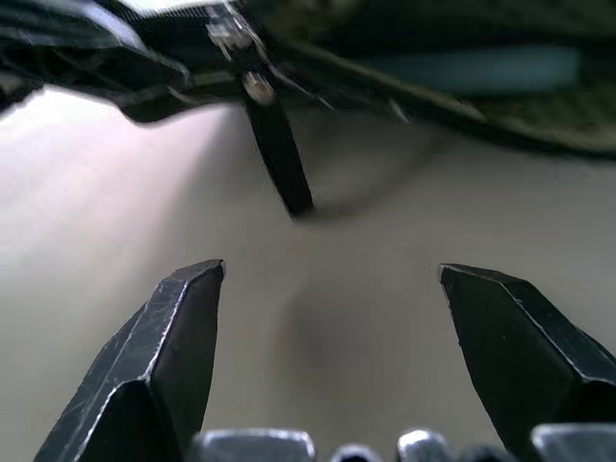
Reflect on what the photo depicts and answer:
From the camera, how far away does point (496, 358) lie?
0.250 feet

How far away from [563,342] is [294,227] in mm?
92

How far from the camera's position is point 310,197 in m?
0.137

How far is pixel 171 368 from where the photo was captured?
0.064 metres

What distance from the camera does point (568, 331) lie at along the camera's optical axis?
0.065m

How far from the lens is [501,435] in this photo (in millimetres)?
75

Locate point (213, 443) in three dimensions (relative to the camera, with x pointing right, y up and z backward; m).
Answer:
(-0.013, -0.031, -0.054)

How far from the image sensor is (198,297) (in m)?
0.077

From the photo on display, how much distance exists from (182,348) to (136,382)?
1.1cm

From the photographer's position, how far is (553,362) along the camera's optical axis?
0.062m

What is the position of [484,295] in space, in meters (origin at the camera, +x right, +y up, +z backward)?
(0.040, -0.014, -0.082)

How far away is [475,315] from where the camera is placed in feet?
0.280

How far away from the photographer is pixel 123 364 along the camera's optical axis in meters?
0.059

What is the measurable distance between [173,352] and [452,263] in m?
0.076

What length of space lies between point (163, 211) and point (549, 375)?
153 millimetres

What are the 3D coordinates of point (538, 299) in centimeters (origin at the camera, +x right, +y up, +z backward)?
(4.5, -1.3, -7.2)
